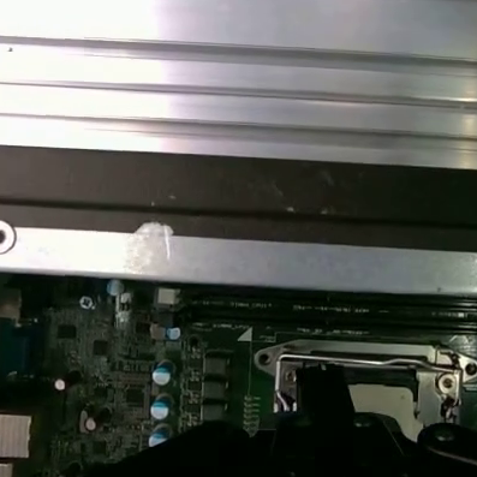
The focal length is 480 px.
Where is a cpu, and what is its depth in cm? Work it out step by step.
Pixel: (386, 395)
Endpoints: (353, 384), (416, 417)
Size in the image = √((416 - 353)² + (417 - 384)²) = 71 px
Physical size ≈ 3.1 cm
Distance from the camera = focal length · physical size / size in the image = 480 · 3.1 / 71 = 21.0 cm
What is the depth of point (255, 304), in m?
0.215
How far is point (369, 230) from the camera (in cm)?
6.9
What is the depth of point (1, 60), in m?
0.242
